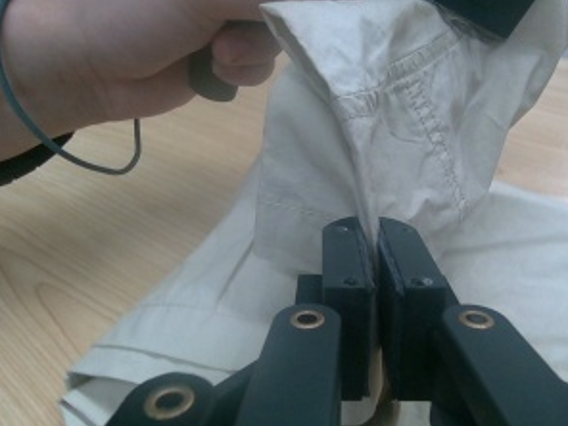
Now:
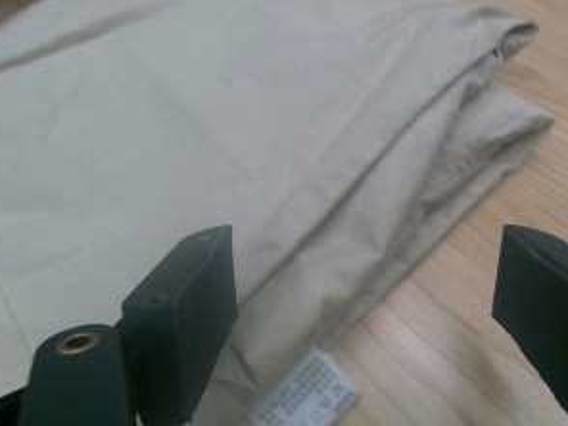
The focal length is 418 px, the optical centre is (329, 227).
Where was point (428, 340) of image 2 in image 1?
out of view
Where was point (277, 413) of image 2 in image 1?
out of view
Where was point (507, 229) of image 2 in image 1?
on the gripper
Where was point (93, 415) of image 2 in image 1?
on the gripper
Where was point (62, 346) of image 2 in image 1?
on the gripper
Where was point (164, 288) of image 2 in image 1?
on the gripper
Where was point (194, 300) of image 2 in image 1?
on the gripper
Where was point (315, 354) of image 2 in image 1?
out of view
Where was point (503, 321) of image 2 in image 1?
on the gripper
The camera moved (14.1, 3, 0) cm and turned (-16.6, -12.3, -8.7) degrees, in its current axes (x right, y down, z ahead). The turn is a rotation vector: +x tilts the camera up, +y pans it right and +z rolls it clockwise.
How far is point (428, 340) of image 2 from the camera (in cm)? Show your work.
Same point in image 1: out of view, so can't triangulate
Depth by eye ≈ 12.2 cm
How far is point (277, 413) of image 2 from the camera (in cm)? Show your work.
Same point in image 1: out of view, so can't triangulate
Depth by eye ≈ 11.0 cm
